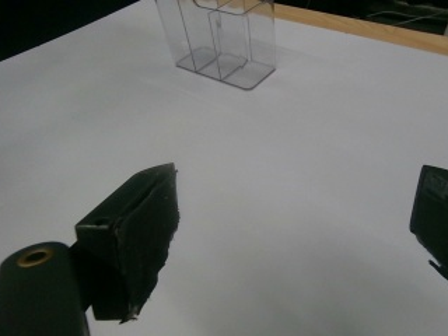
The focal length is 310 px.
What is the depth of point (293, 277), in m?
0.203
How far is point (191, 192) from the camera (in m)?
0.257
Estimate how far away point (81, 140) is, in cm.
31.1
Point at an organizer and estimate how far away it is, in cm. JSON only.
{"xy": [220, 31], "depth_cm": 31.1}
